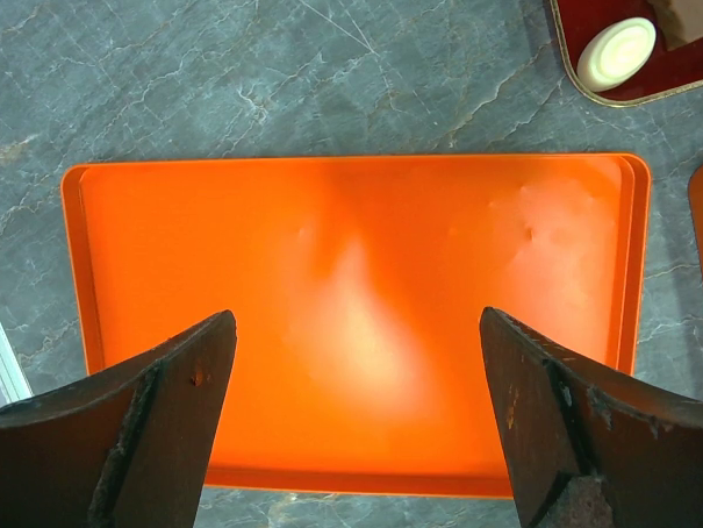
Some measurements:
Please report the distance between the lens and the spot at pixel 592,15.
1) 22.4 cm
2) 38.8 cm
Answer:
1
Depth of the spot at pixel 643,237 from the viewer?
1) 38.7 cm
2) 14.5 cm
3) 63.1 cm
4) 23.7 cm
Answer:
4
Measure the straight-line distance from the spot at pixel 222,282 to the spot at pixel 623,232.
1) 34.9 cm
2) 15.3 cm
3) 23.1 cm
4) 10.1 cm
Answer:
3
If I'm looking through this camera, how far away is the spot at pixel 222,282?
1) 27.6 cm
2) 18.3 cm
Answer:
1
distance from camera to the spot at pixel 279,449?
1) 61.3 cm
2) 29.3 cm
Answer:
2
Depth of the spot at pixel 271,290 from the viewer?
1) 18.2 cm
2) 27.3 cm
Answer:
2
